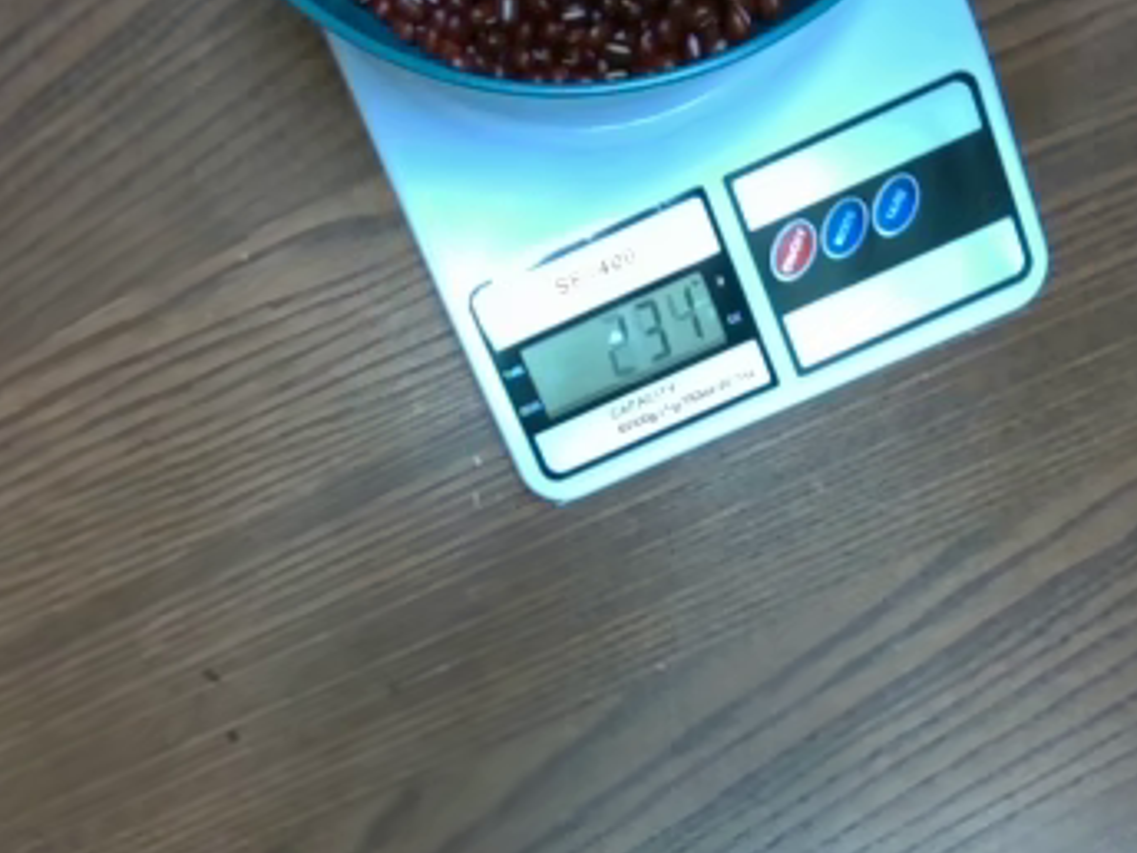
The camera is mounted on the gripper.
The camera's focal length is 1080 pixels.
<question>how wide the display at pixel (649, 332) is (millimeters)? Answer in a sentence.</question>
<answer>The display at pixel (649, 332) has a width of 21 mm.</answer>
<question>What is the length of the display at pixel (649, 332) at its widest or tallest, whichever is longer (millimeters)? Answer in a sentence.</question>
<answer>The estimate for the length of the display at pixel (649, 332) is 51 mm.</answer>
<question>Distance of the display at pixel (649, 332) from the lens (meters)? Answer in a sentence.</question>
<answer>Measured from the camera, the display at pixel (649, 332) is 0.288 m away.</answer>
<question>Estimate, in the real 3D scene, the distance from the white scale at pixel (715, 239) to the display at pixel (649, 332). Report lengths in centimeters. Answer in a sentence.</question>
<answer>A straight line from the white scale at pixel (715, 239) to the display at pixel (649, 332) would be 2.9 cm long.</answer>
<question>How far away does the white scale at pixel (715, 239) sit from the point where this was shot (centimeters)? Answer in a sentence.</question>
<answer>The white scale at pixel (715, 239) lies at roughly 28.2 cm from the camera.</answer>
